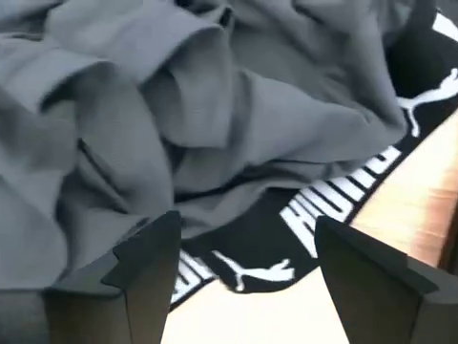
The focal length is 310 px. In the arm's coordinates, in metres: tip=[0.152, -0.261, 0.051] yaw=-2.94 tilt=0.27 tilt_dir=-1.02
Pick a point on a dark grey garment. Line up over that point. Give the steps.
Dark grey garment: at (112, 111)
Where the gripper would land: (251, 211)
Offset right in the image ~ -0.056 m
Offset up in the image ~ 0.042 m
Image right, in the arm's axes = (cos(yaw), sin(yaw)) = (cos(-2.94), sin(-2.94)) = (-0.980, -0.200)
Image up, in the arm's axes = (-sin(yaw), cos(yaw)) = (0.200, -0.980)
Move = offset right * image right + offset up * image up = -0.056 * (-0.980, -0.200) + 0.042 * (0.200, -0.980) = (0.063, -0.030) m
New position = tip + move = (0.152, -0.261) + (0.063, -0.030) = (0.215, -0.291) m
Distance to move = sqrt(0.063**2 + (-0.030)**2) = 0.070 m
Lined up already (within 0.02 m)? 0.070 >= 0.02, so no
